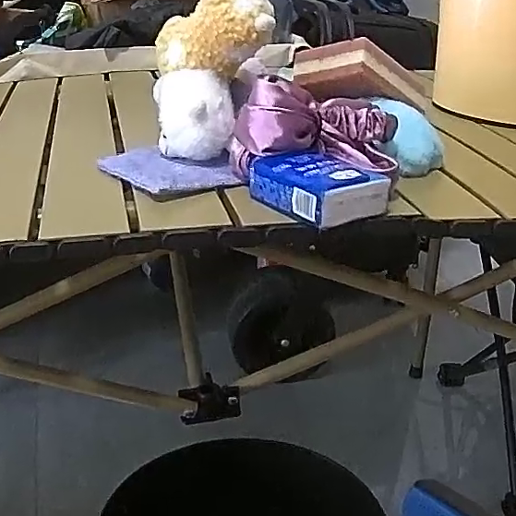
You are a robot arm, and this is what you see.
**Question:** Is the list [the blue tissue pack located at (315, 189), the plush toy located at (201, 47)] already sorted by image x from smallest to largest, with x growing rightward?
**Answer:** No

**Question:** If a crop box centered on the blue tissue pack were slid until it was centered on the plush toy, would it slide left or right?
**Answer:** Left

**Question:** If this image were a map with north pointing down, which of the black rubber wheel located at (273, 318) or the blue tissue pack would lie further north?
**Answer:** The black rubber wheel

